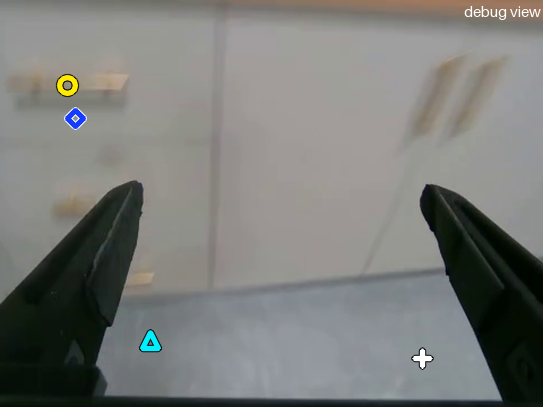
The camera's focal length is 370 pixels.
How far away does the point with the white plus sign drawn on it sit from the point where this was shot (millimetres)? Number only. 974
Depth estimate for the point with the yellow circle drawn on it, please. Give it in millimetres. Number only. 499
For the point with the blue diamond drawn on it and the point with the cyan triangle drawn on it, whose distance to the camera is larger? point with the cyan triangle drawn on it
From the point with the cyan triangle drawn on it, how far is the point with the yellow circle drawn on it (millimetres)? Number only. 634
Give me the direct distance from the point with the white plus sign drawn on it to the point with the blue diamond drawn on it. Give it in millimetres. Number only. 968
